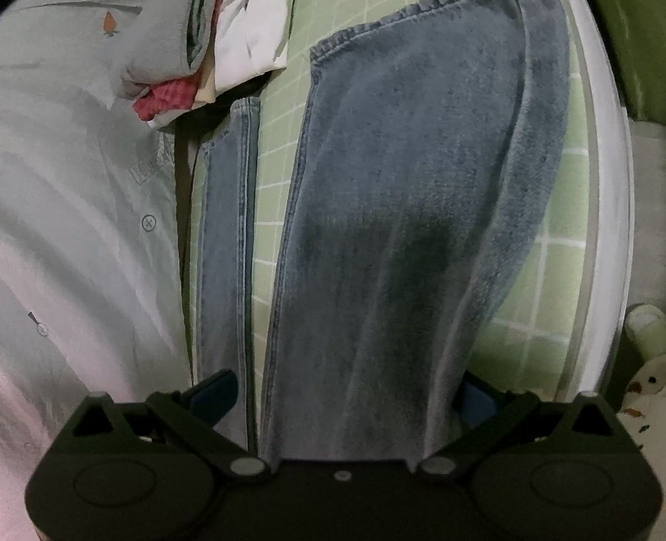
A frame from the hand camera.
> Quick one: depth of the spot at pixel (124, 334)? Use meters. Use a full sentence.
The spot at pixel (124, 334) sits 0.499 m from the camera.
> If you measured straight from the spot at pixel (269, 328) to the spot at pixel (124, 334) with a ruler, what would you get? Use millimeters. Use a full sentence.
The spot at pixel (124, 334) lies at a distance from the spot at pixel (269, 328) of about 388 mm.
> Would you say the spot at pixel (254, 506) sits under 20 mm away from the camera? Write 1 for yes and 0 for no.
0
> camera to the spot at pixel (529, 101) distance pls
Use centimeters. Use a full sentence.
In this image, the depth of the spot at pixel (529, 101) is roughly 11.1 cm.
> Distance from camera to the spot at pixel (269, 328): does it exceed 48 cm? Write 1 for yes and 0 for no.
0
